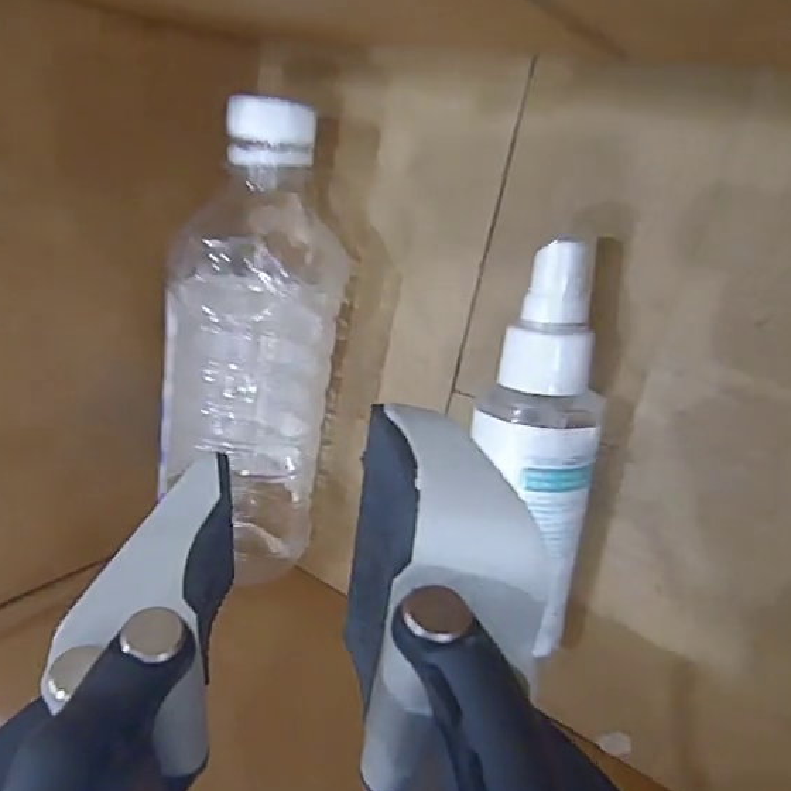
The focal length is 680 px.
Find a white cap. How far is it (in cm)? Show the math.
Pixel: (547, 351)
Edges: (541, 392), (559, 239)
Span in pixels = √((559 - 541)² + (392 - 239)²) = 154 px
True span ≈ 4.4 cm
Depth = focal length × true span / span in pixels = 680 × 4.4 / 154 = 19.4 cm
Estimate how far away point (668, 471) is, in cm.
20.0
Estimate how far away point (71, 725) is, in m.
0.075
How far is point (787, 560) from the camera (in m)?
0.184
